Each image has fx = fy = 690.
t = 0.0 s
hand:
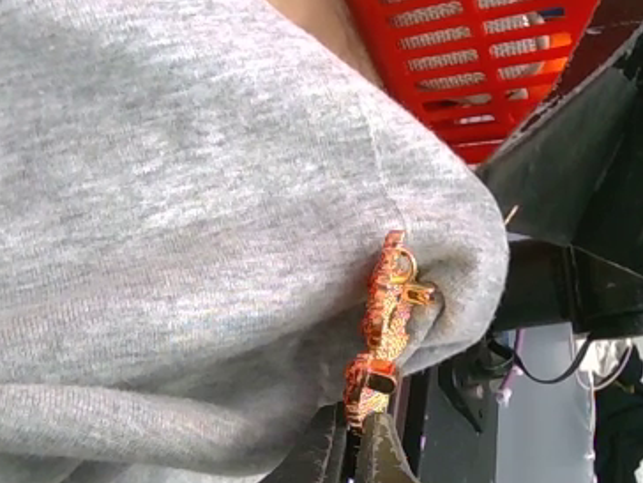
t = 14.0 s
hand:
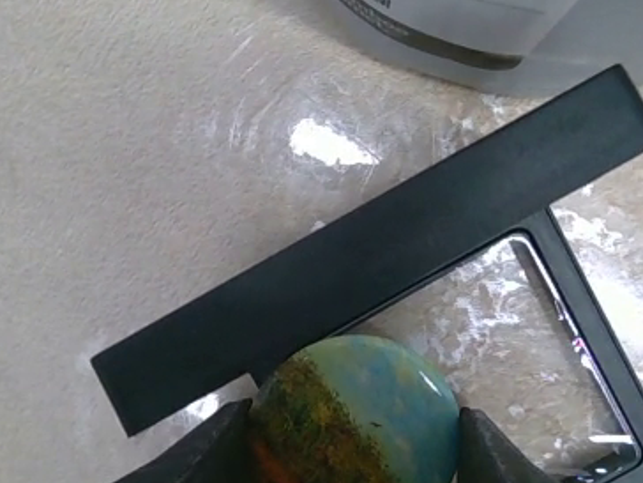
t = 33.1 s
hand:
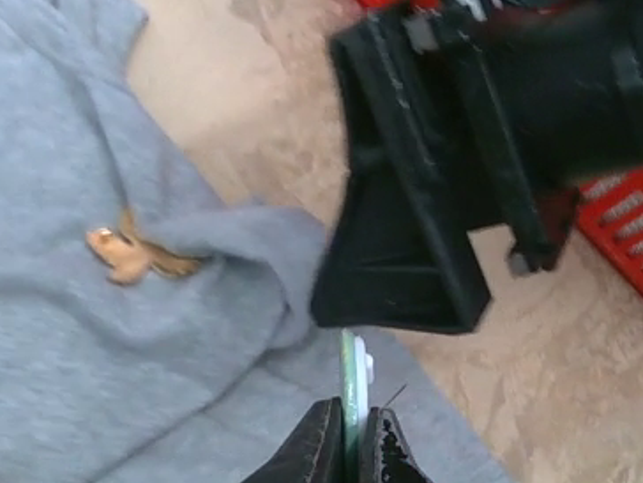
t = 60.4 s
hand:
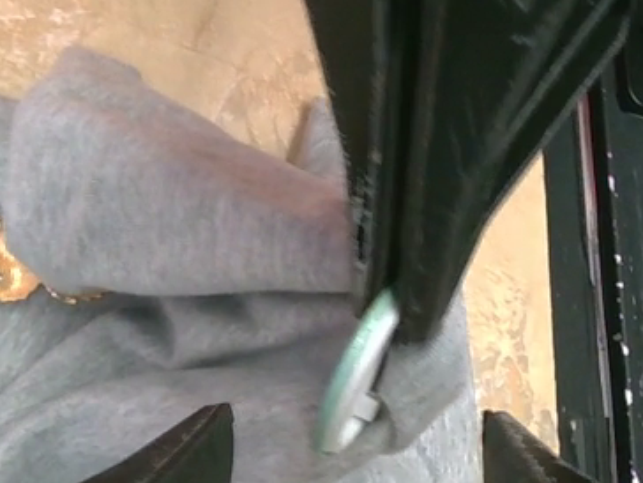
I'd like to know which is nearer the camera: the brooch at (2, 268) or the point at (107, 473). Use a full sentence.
Depth-wise, of the brooch at (2, 268) and the point at (107, 473), the nearer is the point at (107, 473).
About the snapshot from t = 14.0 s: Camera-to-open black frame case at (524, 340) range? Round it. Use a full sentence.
The estimated depth of the open black frame case at (524, 340) from the camera is 14 cm.
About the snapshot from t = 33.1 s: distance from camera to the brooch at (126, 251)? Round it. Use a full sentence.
From where the picture was taken, the brooch at (126, 251) is about 30 cm away.
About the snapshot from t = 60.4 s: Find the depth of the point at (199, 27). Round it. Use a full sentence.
The depth of the point at (199, 27) is 30 cm.
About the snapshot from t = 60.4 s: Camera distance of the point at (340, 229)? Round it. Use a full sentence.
Looking through the camera, the point at (340, 229) is about 17 cm away.
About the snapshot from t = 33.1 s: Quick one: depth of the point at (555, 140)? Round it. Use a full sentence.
Along the camera's viewing axis, the point at (555, 140) is 21 cm out.
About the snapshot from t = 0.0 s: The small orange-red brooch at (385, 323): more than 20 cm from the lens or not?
nope
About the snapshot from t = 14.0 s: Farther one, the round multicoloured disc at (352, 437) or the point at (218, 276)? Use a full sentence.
For the round multicoloured disc at (352, 437) versus the point at (218, 276), the deeper object is the point at (218, 276).
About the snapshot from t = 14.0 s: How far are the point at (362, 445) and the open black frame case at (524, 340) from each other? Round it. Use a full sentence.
The 3D distance between the point at (362, 445) and the open black frame case at (524, 340) comes to 4 cm.
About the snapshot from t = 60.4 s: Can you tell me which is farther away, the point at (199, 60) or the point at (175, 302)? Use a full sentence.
Of the two, the point at (199, 60) and the point at (175, 302), the farther is the point at (199, 60).
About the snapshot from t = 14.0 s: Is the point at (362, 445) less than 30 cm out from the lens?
yep
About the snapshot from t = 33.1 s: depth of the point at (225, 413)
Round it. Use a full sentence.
The depth of the point at (225, 413) is 29 cm.
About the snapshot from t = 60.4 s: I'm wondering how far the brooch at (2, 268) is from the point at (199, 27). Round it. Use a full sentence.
Going straight from the point at (199, 27) to the brooch at (2, 268) covers 13 cm.
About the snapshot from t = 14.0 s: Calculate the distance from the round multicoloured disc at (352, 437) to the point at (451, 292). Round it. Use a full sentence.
From the round multicoloured disc at (352, 437) to the point at (451, 292) it is 4 cm.
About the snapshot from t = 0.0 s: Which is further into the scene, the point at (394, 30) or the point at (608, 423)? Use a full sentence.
Of the point at (394, 30) and the point at (608, 423), the camera is farther from the point at (608, 423).
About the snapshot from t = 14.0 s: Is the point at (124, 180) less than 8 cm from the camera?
nope
